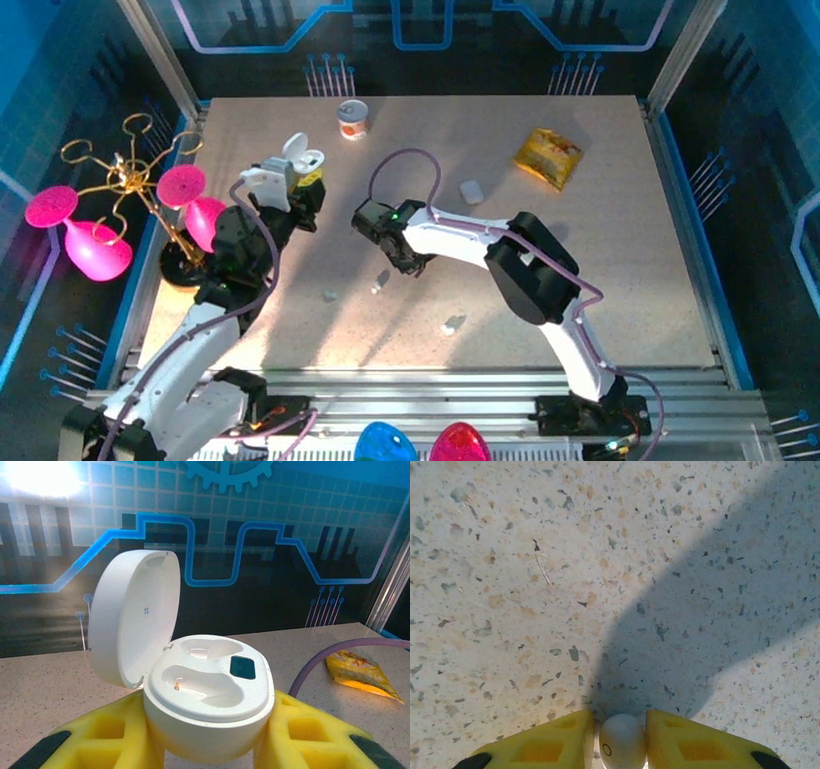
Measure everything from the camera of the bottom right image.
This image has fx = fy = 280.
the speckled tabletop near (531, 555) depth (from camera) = 78 mm
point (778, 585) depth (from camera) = 115 mm
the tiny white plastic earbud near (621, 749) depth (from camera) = 84 mm
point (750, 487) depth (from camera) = 102 mm
